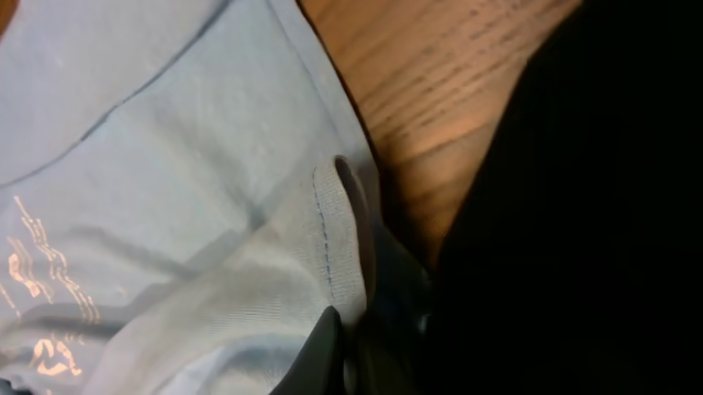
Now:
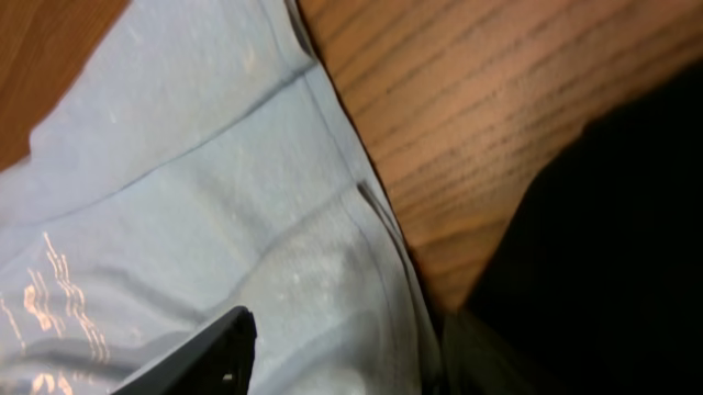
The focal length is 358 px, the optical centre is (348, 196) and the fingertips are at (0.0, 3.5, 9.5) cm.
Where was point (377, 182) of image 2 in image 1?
[347, 99]
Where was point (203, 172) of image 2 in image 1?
[162, 110]
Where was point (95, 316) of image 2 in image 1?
[78, 278]
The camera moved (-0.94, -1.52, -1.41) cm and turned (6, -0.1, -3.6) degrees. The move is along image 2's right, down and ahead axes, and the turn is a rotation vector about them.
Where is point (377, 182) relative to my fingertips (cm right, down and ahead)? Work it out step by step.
Same point in image 1: (347, 99)
Lens distortion: small
With the camera's turn undone = (347, 99) rotated by (-6, 0.1, 3.6) degrees = (352, 138)
Shift in y = 138 − 182 = -44 px
Pixels from centre = 138 − 196 = -58 px
Depth = (focal length × move down − pixels from centre × move ahead) / shift = (358 × (-1.52) − (-58) × (-1.41)) / (-44) = (-544.16 − 81.78) / (-44) = -625.94 / (-44) = 14.2 cm
Right of the camera = (x − centre x) × depth / focal length = (377 − 348) × 14.2 / 358 = 1.2 cm
Down from the camera = (y − centre y) × depth / focal length = (182 − 196) × 14.2 / 358 = -0.6 cm
From the fingertips = (right, down, depth) − fingertips = (1.2, -0.6, 14.2) − (0.0, 3.5, 9.5) = (1.2, -4.1, 4.7) cm
Between the fingers? no
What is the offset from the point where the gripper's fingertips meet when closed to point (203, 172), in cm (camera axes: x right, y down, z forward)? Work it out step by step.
Same point in image 1: (162, 110)
Lens distortion: small
With the camera's turn undone = (162, 110) rotated by (-6, 0.1, 3.6) degrees = (171, 138)
Shift in y = 138 − 172 = -34 px
Pixels from centre = 138 − 196 = -58 px
Depth = (focal length × move down − pixels from centre × move ahead) / shift = (358 × (-1.52) − (-58) × (-1.41)) / (-34) = (-544.16 − 81.78) / (-34) = -625.94 / (-34) = 18.4 cm
Right of the camera = (x − centre x) × depth / focal length = (203 − 348) × 18.4 / 358 = -7.5 cm
Down from the camera = (y − centre y) × depth / focal length = (172 − 196) × 18.4 / 358 = -1.2 cm
From the fingertips = (right, down, depth) − fingertips = (-7.5, -1.2, 18.4) − (0.0, 3.5, 9.5) = (-7.5, -4.7, 8.9) cm
Between the fingers? no
